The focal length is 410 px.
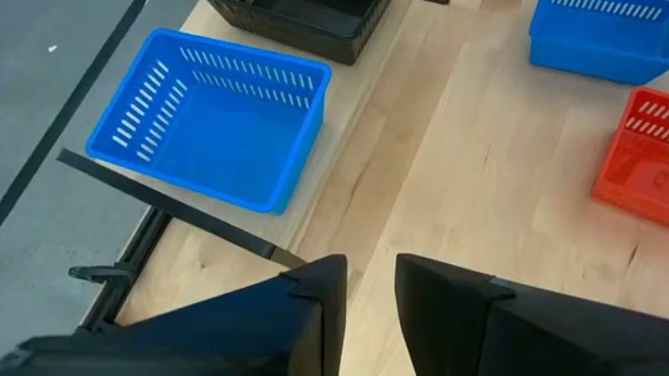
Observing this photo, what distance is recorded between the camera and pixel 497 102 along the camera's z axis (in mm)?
475

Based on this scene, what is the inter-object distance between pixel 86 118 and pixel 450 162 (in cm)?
135.2

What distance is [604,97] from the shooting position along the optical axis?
18.05 inches

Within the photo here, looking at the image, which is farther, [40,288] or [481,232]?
[40,288]

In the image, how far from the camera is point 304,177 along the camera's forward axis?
316mm

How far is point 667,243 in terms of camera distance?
0.396m

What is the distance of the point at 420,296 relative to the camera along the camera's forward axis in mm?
85

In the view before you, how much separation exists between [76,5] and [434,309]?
1941mm

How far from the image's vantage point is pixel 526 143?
1.486ft

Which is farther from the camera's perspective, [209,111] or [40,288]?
[40,288]

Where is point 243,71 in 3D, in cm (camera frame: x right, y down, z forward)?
(-7.0, -9.0, 31.7)

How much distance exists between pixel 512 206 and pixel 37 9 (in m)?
1.912

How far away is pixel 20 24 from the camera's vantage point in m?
1.578

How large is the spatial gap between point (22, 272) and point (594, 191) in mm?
1484

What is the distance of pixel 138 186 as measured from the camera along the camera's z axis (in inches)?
11.64

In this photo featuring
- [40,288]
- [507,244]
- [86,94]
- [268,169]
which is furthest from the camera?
[86,94]

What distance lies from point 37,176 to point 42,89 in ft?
1.112

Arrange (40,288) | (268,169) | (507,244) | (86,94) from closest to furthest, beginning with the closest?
1. (268,169)
2. (507,244)
3. (40,288)
4. (86,94)

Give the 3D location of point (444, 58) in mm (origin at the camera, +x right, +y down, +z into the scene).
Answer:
(135, -159, 506)

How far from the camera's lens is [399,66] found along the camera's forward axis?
1.679 feet

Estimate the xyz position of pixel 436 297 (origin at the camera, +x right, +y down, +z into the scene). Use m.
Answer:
(0.020, 0.021, 0.079)

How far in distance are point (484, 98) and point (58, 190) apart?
4.431 feet
